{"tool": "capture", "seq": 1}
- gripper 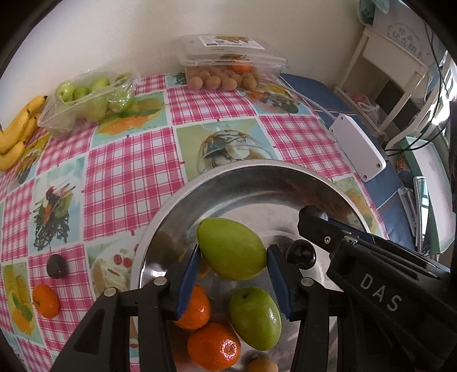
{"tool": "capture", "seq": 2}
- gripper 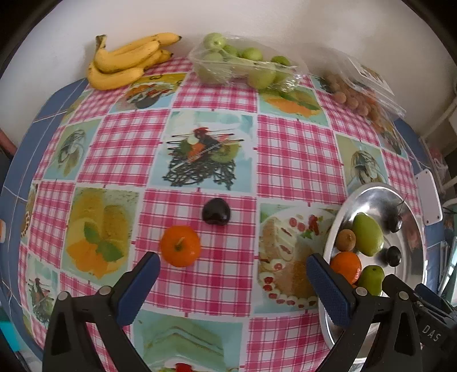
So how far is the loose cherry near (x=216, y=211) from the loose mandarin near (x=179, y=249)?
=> 1.8 inches
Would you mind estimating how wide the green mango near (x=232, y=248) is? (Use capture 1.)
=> 1.4 inches
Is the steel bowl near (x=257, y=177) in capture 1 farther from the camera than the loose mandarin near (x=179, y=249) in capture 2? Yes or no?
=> Yes
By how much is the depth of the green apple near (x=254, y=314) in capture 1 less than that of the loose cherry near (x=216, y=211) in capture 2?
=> 2.1 inches
